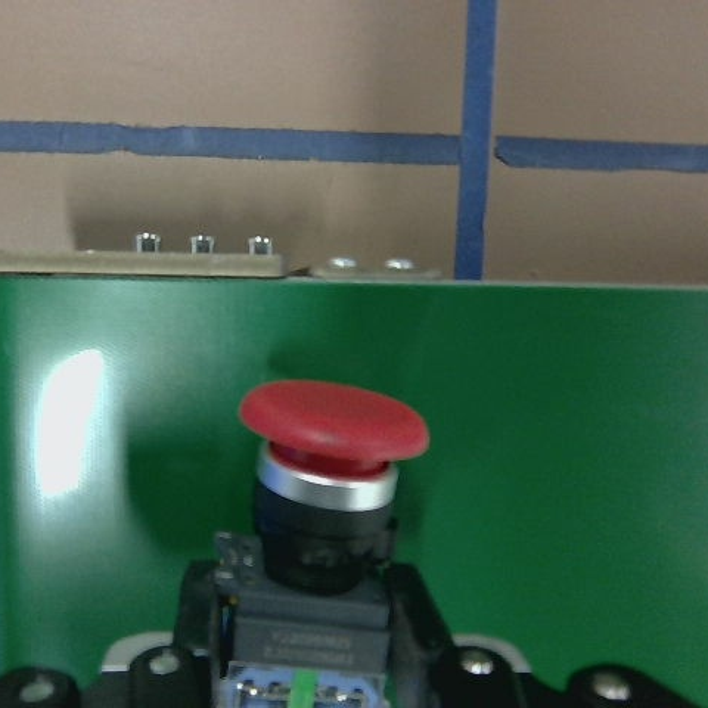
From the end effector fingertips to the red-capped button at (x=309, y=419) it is 2.0in.
